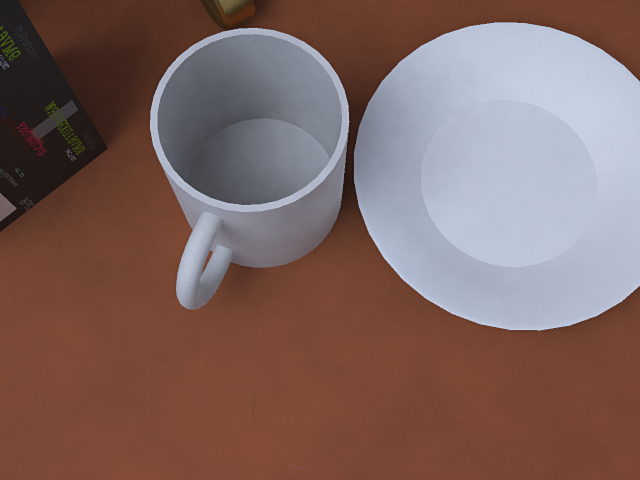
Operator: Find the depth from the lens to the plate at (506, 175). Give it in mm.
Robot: 456
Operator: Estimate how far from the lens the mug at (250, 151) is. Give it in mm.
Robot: 459
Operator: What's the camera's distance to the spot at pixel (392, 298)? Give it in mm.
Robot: 442
